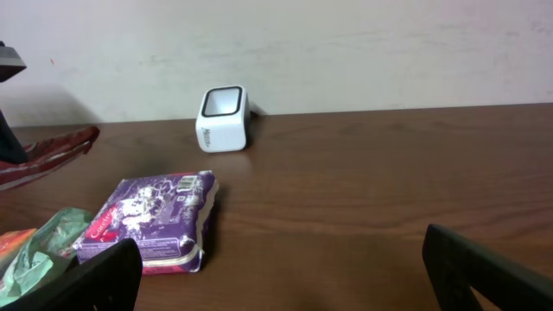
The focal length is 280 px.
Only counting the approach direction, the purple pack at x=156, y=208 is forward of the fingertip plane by 17.8 cm.
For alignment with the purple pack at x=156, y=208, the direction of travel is left.
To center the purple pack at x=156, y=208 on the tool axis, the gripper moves 12.8 cm to the left and 10.8 cm down.
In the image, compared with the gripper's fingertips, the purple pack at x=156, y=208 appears higher.
